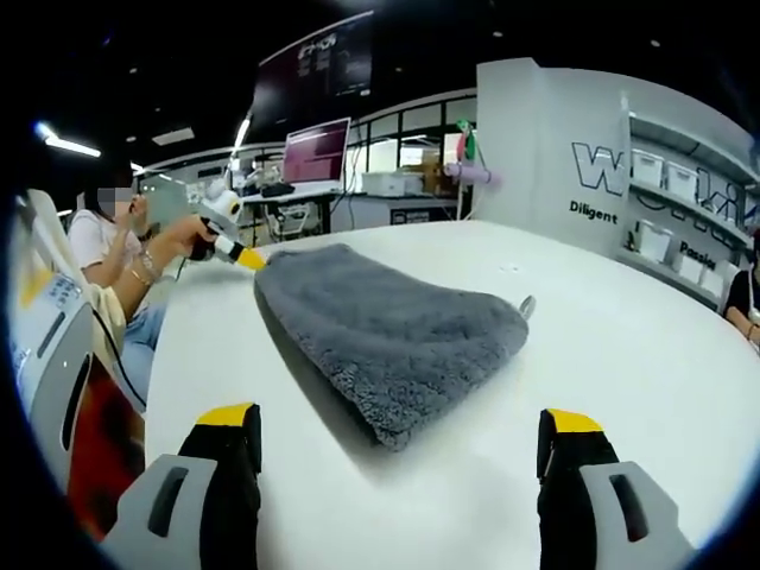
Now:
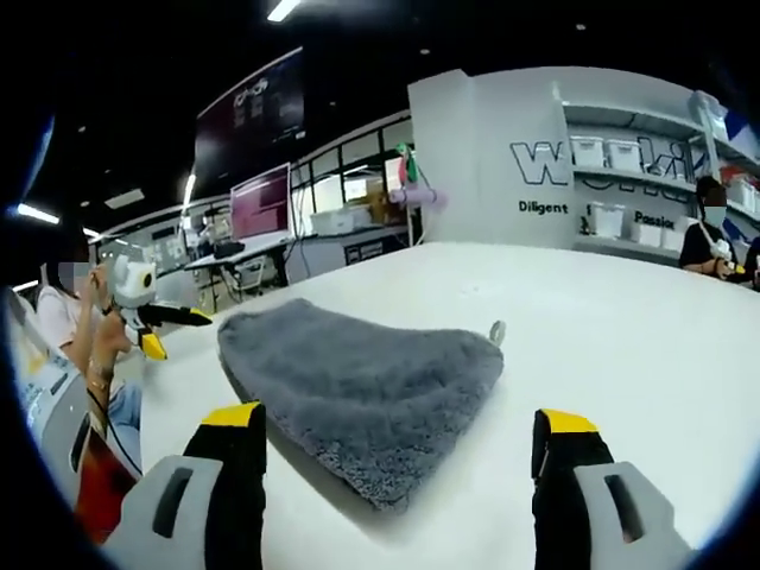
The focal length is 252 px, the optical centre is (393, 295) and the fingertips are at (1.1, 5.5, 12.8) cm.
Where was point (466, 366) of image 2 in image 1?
[492, 326]
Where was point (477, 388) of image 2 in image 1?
[499, 349]
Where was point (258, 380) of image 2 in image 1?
[288, 304]
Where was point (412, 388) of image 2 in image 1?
[437, 335]
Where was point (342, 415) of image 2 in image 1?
[365, 344]
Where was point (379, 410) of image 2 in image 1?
[401, 347]
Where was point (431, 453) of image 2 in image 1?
[443, 394]
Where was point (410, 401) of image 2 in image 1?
[432, 346]
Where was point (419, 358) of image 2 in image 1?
[449, 312]
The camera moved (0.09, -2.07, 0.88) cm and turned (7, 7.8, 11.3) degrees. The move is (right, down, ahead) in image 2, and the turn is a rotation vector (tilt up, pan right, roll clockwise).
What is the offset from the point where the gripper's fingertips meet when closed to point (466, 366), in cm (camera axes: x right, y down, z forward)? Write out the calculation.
Same point in image 1: (492, 326)
Lens distortion: too large to triangulate
Estimated depth: about 18.7 cm
Right of the camera: about 5.7 cm
Down from the camera: about 5.5 cm
From the fingertips = (right, down, depth) - fingertips = (5.7, 5.5, 18.7) - (1.1, 5.5, 12.8) = (4.6, 0.0, 5.9) cm
Is that point where the fingertips would close? no
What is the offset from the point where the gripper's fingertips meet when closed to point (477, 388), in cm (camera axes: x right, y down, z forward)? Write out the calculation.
Same point in image 1: (499, 349)
Lens distortion: too large to triangulate
Estimated depth: about 16.8 cm
Right of the camera: about 6.2 cm
Down from the camera: about 6.8 cm
From the fingertips = (right, down, depth) - fingertips = (6.2, 6.8, 16.8) - (1.1, 5.5, 12.8) = (5.1, 1.3, 4.0) cm
Is that point where the fingertips would close? no
